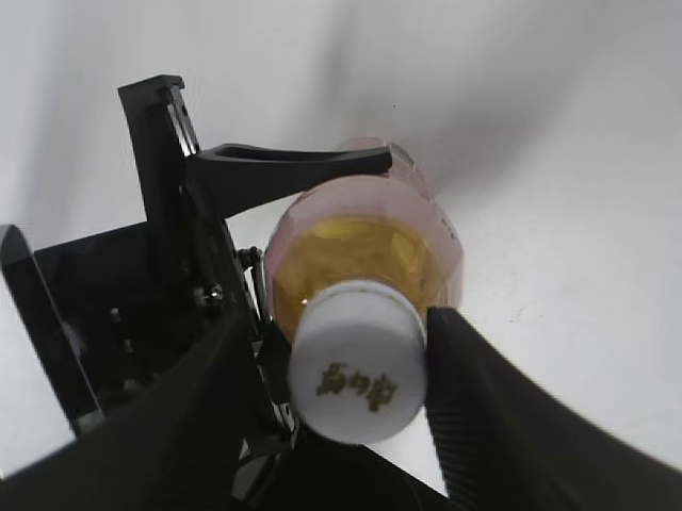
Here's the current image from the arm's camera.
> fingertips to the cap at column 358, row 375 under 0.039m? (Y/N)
Y
